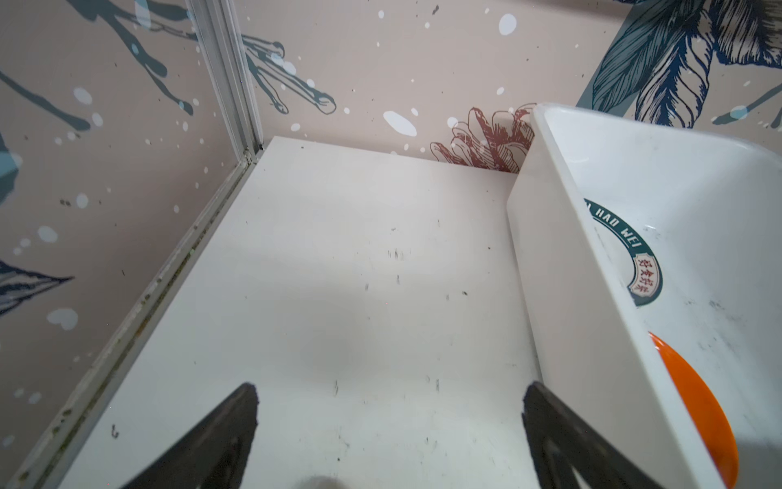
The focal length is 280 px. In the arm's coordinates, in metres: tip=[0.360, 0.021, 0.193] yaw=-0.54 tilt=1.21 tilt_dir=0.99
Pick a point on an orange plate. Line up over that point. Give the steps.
Orange plate: at (699, 399)
Spot straight below the gripper: (360, 463)
Error right in the picture ≈ 0.320 m
Error up in the picture ≈ 0.042 m
Picture right, in the arm's axes = (cos(yaw), sin(yaw)) = (cos(-0.54), sin(-0.54)) = (0.858, -0.514)
Picture up, in the arm's axes = (-sin(yaw), cos(yaw)) = (0.514, 0.858)
Move = error right · picture right + error up · picture up = 0.320 · (0.858, -0.514) + 0.042 · (0.514, 0.858) = (0.296, -0.128) m
New position = tip + move = (0.360, 0.021) + (0.296, -0.128) = (0.656, -0.107) m
Length of the move = √(0.296² + (-0.128)²) = 0.322 m
Lined up already (within 0.02 m)? 0.322 ≥ 0.02, so no
